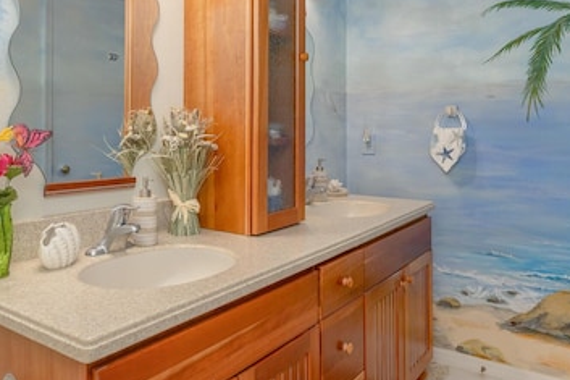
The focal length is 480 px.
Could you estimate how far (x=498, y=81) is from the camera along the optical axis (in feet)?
8.23

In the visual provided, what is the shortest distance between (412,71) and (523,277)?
48.0 inches

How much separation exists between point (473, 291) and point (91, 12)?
2.33 metres

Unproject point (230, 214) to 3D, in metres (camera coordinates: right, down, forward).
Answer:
(-0.21, 0.08, 1.76)

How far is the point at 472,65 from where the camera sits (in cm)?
256

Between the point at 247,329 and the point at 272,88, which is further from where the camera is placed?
the point at 272,88

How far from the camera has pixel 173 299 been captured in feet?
3.48

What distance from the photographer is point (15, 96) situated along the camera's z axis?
129 centimetres

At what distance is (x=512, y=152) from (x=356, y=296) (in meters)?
1.32

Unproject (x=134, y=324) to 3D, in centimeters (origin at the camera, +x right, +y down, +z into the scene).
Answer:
(-30, 26, 95)

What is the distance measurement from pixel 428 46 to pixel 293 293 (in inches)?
72.5

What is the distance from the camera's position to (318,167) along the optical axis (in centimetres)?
260

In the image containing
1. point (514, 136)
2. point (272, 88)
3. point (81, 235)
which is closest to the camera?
point (81, 235)

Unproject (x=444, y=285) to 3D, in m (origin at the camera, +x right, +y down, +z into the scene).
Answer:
(0.87, 0.51, 2.77)

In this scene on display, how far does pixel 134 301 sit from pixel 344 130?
83.3 inches

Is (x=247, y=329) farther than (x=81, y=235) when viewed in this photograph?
No

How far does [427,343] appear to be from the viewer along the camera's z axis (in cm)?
250

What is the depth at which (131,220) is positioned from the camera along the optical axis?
61.4 inches

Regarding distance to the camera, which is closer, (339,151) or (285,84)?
(285,84)

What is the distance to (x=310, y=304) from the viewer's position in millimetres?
1507

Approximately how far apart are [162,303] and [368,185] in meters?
2.05

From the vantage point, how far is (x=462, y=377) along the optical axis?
105 inches

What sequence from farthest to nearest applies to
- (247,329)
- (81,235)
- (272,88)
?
(272,88), (81,235), (247,329)
